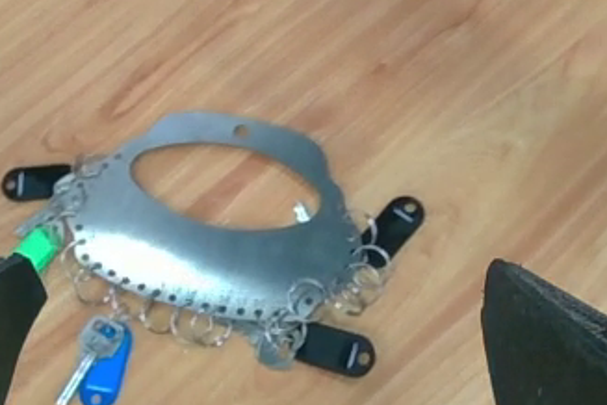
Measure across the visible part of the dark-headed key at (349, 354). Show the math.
Real size ≈ 3.7 cm
Opposite edges: (304, 340), (374, 363)
Size in the image = √((374 − 304)² + (363 − 340)²) = 74 px
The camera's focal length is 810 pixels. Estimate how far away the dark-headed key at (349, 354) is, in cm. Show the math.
Distance = focal length × real size / size in the image = 810 × 3.7 / 74 = 40.5 cm
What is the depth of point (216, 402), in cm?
41.6
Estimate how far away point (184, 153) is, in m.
0.482
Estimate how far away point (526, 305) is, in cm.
12.5
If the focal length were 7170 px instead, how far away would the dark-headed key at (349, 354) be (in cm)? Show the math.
Distance = focal length × real size / size in the image = 7170 × 3.7 / 74 = 358.5 cm
